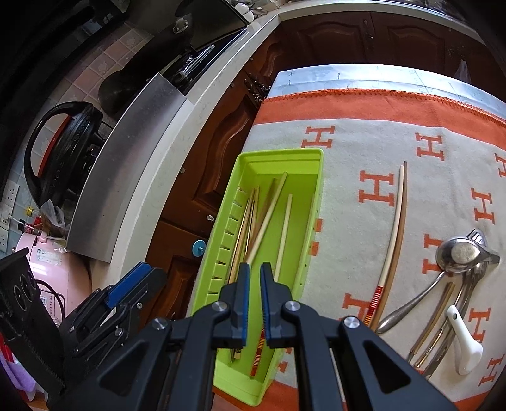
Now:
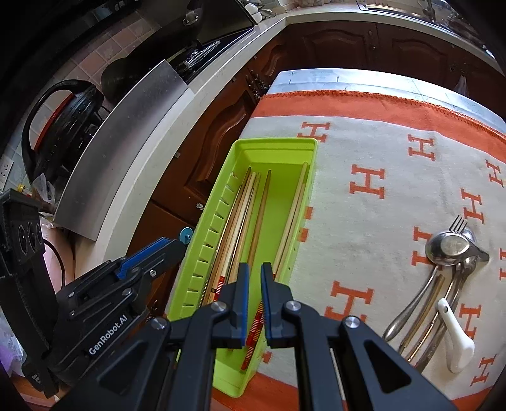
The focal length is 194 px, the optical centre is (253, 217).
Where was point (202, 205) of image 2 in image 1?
[213, 217]
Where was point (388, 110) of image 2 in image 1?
[392, 106]
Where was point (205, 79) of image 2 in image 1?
[202, 89]
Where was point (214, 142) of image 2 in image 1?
[219, 152]
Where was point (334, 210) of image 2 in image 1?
[344, 221]
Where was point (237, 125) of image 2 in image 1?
[240, 132]
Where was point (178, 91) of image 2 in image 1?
[176, 103]
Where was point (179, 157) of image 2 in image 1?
[185, 172]
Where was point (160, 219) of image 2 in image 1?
[172, 236]
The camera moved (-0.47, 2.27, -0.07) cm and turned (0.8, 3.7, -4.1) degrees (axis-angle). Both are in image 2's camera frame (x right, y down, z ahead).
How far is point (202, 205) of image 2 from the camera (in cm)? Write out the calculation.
Match in image 1: (213, 217)
Lens distortion: small
Corrected for the turn = (213, 217) rotated by (-0.8, -3.7, 4.1) degrees = (200, 216)
Disparity in y = 216 − 205 = 11 px
Pixels from centre = 216 − 217 = -1 px
Depth = (focal length × move down − pixels from centre × move ahead) / disparity = (194 × 2.27 − (-1) × (-0.07)) / 11 = (440.38 − 0.07) / 11 = 440.31 / 11 = 40.0 cm
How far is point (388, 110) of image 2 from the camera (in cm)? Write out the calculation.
Match in image 1: (392, 106)
Lens distortion: too large to triangulate
Depth ≈ 22.9 cm
